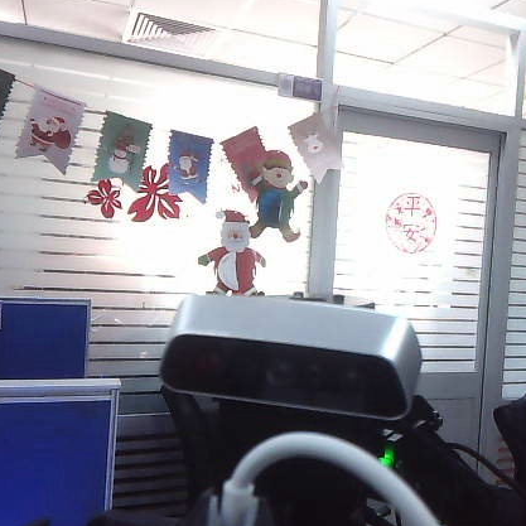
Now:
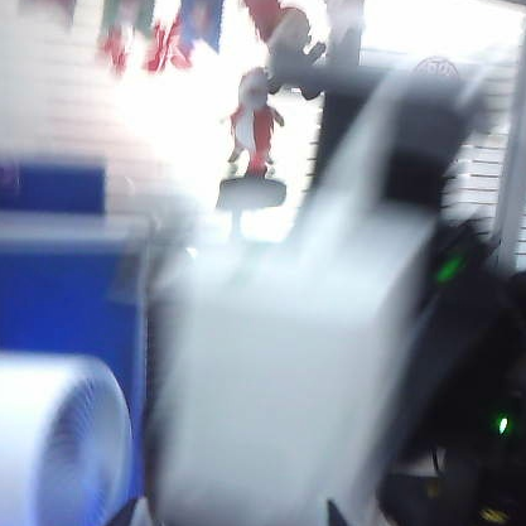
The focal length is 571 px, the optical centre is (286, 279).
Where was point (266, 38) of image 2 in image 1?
[250, 181]
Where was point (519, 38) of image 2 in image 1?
[484, 181]
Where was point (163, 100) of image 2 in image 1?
[151, 234]
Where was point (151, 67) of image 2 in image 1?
[142, 204]
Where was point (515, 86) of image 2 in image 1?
[485, 223]
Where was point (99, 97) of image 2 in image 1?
[89, 232]
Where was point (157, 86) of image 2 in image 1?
[146, 221]
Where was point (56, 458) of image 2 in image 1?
out of view
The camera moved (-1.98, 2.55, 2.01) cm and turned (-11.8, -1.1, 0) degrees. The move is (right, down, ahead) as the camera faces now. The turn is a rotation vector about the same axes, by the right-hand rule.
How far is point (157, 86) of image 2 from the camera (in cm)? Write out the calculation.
In image 1: (146, 221)
Lens distortion: small
Corrected for the turn = (146, 221) rotated by (11.8, 1.1, 0) degrees = (152, 98)
Shift in y = 98 − 86 = 12 px
Pixels from centre = 98 − 279 = -181 px
Depth = (focal length × move down − pixels from centre × move ahead) ÷ shift = (571 × 2.55 − (-181) × 2.01) ÷ 12 = (1456.05 − (-363.81)) ÷ 12 = 1819.86 ÷ 12 = 151.7 cm
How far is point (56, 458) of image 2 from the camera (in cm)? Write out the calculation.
In image 1: out of view, so can't triangulate
Depth by eye ≈ 48.4 cm
